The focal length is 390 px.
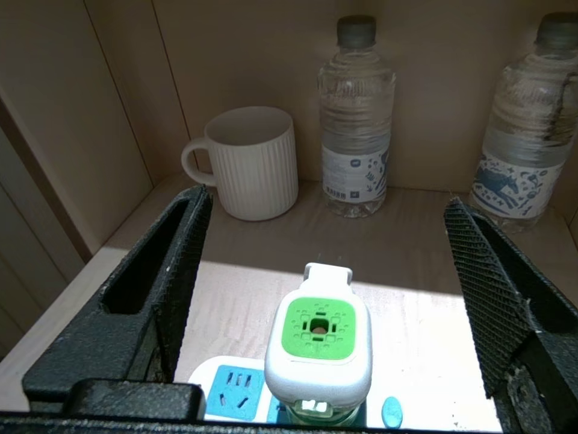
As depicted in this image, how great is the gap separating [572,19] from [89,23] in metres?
0.409

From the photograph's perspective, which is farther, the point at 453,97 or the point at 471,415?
the point at 453,97

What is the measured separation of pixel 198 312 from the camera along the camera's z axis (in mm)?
338

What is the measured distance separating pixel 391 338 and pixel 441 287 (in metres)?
0.070

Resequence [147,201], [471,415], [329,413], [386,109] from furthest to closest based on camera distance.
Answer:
[147,201]
[386,109]
[471,415]
[329,413]

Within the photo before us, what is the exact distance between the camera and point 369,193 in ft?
1.271

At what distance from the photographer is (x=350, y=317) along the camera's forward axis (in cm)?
18.7

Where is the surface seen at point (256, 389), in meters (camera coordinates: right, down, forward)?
(-0.020, 0.107, 0.242)

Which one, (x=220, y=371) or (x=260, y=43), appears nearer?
(x=220, y=371)

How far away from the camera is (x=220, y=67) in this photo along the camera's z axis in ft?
1.365

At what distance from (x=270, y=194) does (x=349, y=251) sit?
98 mm

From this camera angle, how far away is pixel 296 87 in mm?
408

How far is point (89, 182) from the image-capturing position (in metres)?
0.383

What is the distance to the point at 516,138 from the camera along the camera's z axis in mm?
318

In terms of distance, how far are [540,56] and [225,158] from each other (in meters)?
0.274

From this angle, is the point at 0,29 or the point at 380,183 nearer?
the point at 0,29

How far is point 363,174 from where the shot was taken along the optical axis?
14.69 inches

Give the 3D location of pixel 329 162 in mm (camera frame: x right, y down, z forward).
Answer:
(39, -53, 380)

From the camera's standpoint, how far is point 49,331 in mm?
327

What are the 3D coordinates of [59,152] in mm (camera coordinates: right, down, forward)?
(-203, -57, 347)

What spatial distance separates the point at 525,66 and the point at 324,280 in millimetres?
236

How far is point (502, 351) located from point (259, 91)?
0.381 metres

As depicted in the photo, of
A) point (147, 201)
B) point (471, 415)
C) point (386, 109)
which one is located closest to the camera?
point (471, 415)
